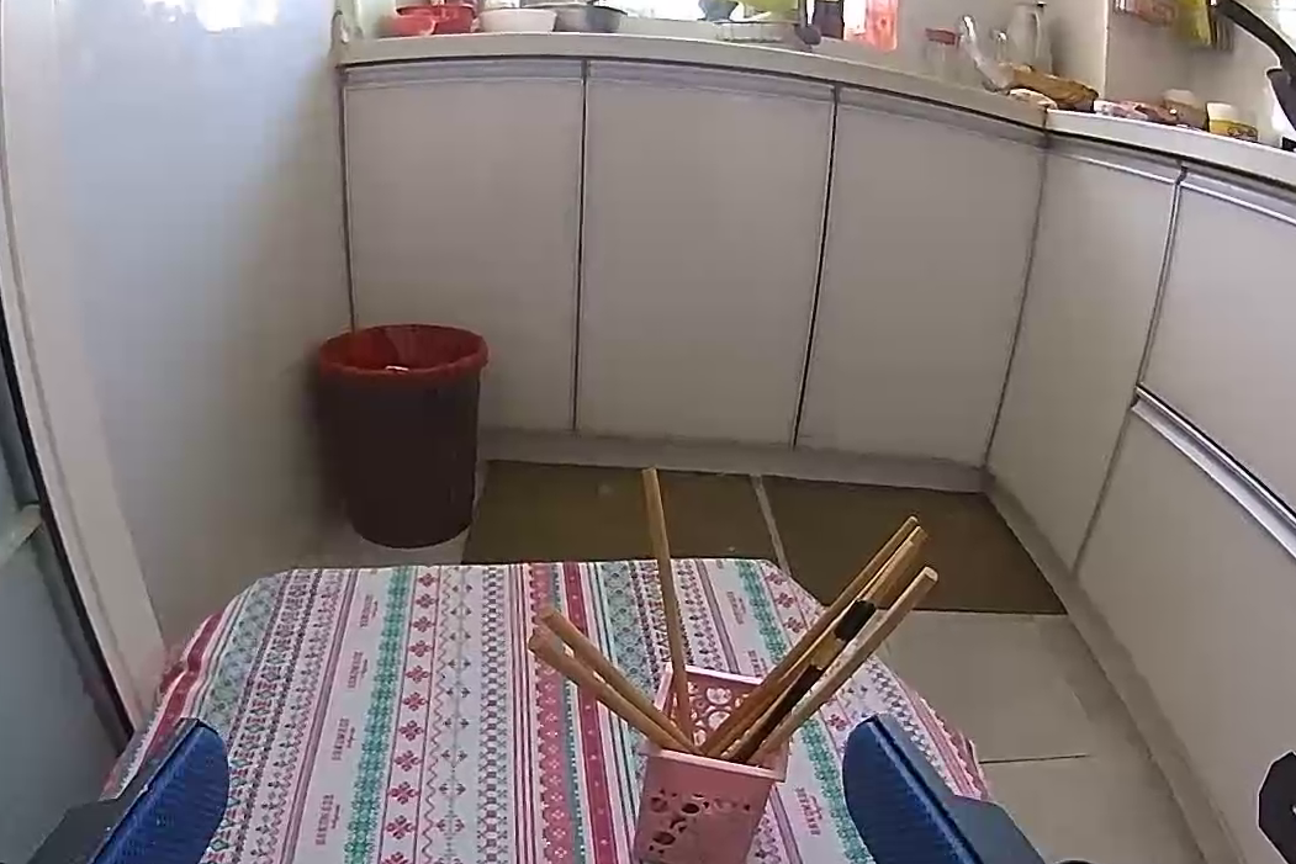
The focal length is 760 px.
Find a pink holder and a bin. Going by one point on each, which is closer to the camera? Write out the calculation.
Pink holder: pixel (701, 810), depth ≈ 39.2 cm
Bin: pixel (400, 387), depth ≈ 105.6 cm
Compare the depths: 39.2 < 105.6
Closer: pink holder
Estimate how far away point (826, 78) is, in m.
1.003
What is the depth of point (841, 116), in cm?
104.0
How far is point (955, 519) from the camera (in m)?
1.292
